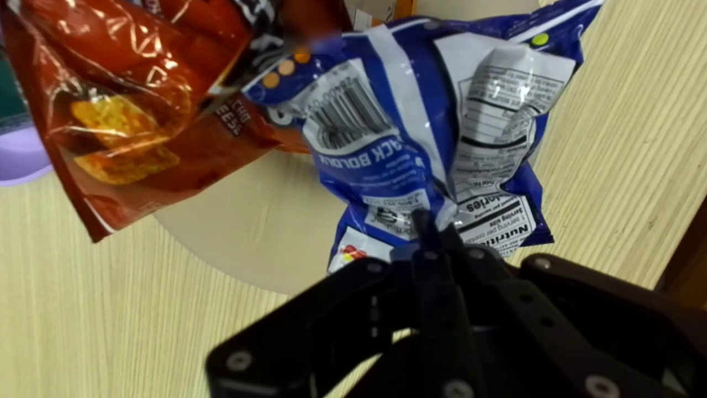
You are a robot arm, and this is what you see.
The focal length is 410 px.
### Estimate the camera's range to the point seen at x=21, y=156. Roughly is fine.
About 10 in.

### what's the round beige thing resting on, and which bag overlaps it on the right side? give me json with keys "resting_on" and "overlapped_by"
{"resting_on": "light wood-grain surface", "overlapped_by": "blue bag"}

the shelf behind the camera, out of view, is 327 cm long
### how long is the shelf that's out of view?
327 cm

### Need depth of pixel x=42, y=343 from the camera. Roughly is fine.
About 13 in.

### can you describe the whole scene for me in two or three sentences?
a black gripper reaches in from the bottom and is at a crinkled blue snack bag with a barcode and nutrition label showing. a shiny red snack bag with chips pictured on it is at the upper left, and a round beige thing sits underneath on a light wood-grain surface. a bit of something purple pokes in at the left edge.

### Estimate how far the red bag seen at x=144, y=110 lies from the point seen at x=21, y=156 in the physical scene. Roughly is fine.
About 7 in.

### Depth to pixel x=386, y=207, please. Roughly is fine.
About 6 in.

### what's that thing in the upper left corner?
a red bag of chips

